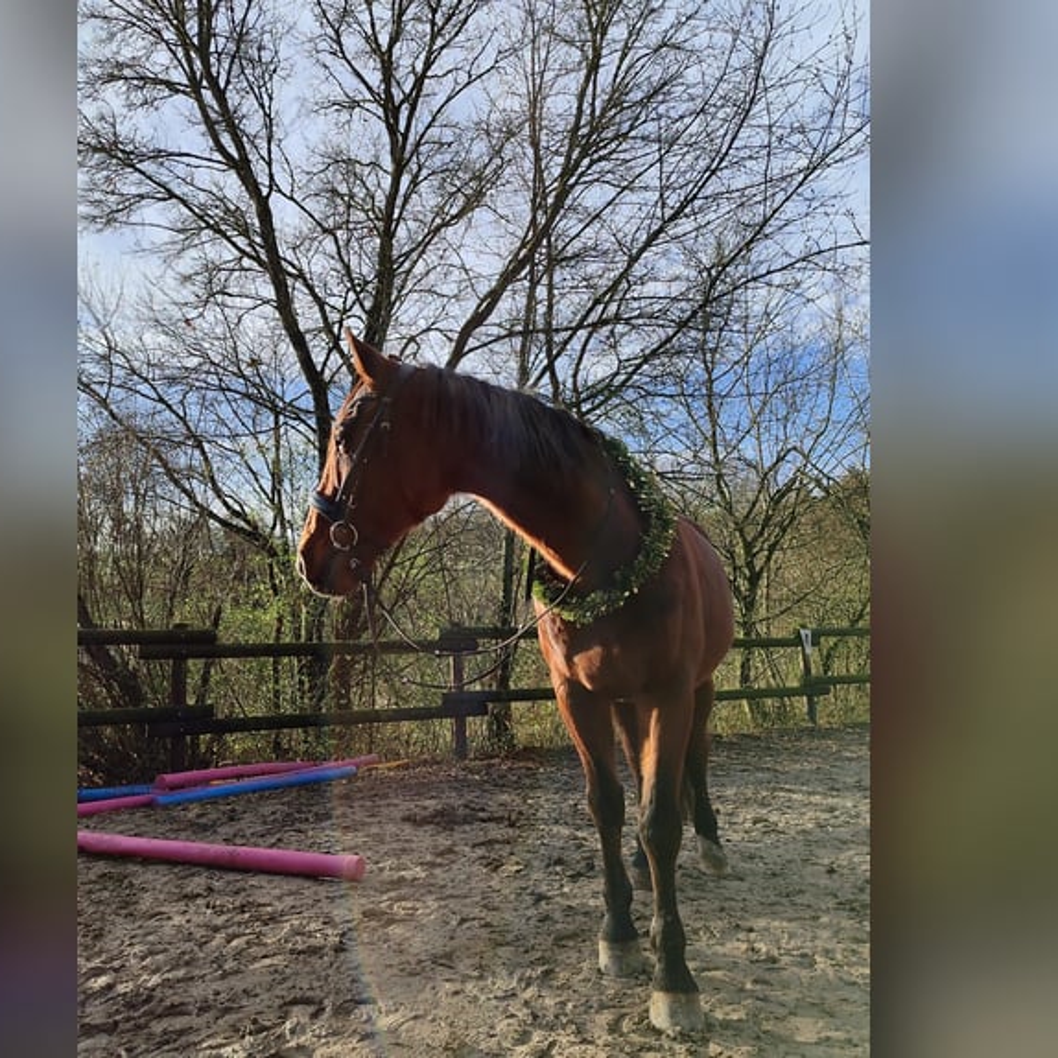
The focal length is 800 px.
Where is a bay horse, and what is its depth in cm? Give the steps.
Position in the image: (585, 607)
Endpoints: (347, 330), (701, 1022)
Size in pixels = sqrt((701 - 347)**2 + (1022 - 330)**2) = 777 px
True size ~ 218.2 cm
Depth = focal length * true size / size in pixels = 800 * 218.2 / 777 = 224.7 cm
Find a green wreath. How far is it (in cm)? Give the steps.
Position in the image: (629, 572)
Endpoints: (570, 623), (657, 481)
Size in pixels = sqrt((657 - 570)**2 + (623 - 481)**2) = 167 px
True size ~ 47.1 cm
Depth = focal length * true size / size in pixels = 800 * 47.1 / 167 = 225.6 cm
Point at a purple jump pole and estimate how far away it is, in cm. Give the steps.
Position in the image: (225, 856)
Endpoints: (78, 841), (362, 867)
Size in pixels = sqrt((362 - 78)**2 + (867 - 841)**2) = 285 px
True size ~ 123.3 cm
Depth = focal length * true size / size in pixels = 800 * 123.3 / 285 = 346.1 cm
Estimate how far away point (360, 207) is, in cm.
367.5
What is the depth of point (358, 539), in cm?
210.7
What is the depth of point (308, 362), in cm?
370.1
